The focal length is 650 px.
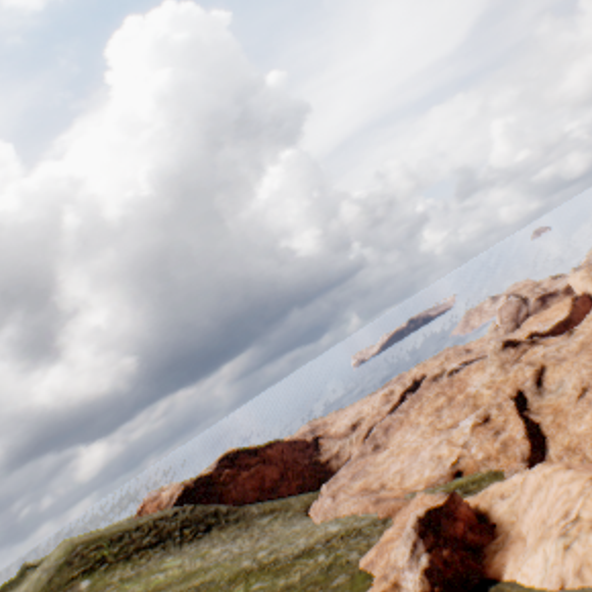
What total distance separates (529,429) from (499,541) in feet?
61.9

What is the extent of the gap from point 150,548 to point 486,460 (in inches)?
1175

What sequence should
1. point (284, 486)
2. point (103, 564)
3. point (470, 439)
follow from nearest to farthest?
point (470, 439) < point (103, 564) < point (284, 486)

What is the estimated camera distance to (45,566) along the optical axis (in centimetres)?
6658

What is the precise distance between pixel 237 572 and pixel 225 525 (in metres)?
19.6

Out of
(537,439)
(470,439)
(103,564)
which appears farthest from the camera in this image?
(103,564)

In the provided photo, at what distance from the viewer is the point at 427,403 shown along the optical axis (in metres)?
77.2

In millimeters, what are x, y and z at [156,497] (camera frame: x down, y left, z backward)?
(22048, 16030, -79932)

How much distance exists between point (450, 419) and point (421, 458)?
10330mm

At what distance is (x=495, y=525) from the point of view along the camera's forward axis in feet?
123

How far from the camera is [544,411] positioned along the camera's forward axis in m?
53.6

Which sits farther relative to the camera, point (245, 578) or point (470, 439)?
point (470, 439)

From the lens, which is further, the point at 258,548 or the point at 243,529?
the point at 243,529

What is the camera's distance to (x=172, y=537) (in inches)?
2438

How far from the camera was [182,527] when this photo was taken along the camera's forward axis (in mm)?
63428

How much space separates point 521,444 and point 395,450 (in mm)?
16432

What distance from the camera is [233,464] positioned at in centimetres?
8048

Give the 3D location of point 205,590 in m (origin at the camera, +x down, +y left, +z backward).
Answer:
(16.63, 5.34, -41.87)

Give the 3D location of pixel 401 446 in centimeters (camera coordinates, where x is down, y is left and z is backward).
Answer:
(1317, -965, -6403)

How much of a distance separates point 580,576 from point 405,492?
26.1m

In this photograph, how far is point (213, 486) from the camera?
3055 inches

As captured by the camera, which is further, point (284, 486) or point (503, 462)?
point (284, 486)

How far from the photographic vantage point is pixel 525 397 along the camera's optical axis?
187 ft
